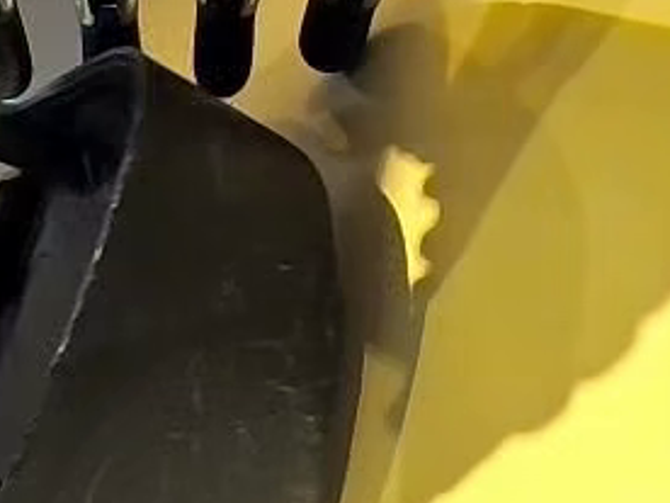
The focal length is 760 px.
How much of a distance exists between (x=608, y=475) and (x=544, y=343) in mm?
17

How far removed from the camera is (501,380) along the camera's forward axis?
4.30 inches

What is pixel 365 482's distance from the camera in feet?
0.39

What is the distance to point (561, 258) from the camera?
108mm

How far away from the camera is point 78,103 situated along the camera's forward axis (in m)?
0.12

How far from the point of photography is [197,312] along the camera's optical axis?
10.6cm

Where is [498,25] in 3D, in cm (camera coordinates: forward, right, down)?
(12.9, 2.6, -3.7)

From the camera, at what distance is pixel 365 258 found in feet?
0.44

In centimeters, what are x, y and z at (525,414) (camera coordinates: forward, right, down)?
(10.5, 2.4, 2.1)

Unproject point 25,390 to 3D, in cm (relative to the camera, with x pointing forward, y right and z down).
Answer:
(11.3, -4.8, 2.2)

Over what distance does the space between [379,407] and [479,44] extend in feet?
0.20

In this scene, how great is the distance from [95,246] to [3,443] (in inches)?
1.48

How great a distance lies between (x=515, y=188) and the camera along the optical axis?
11.7 centimetres

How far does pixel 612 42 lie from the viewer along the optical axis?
114 mm

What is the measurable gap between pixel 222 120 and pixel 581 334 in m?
0.06

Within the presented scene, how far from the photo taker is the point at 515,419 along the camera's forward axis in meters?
0.11
